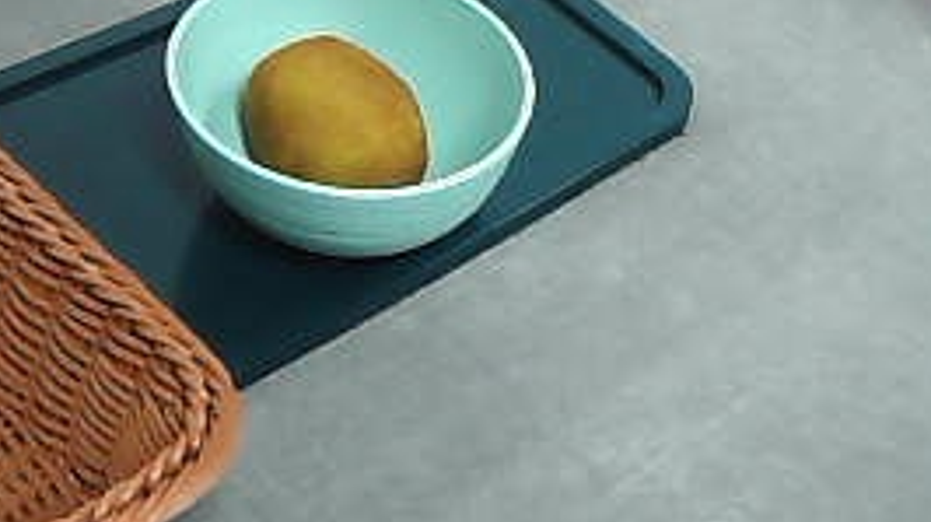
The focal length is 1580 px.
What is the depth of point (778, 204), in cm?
61.3
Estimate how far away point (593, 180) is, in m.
0.603
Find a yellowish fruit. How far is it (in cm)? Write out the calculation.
Position in the image: (330, 106)
Edge pixels: (243, 112), (421, 112)
Apparent size = 421 - 243 = 178 px
Actual size ~ 6.0 cm
Depth = focal length * actual size / apparent size = 1580 * 6.0 / 178 = 53.3 cm
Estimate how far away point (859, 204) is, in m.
0.621
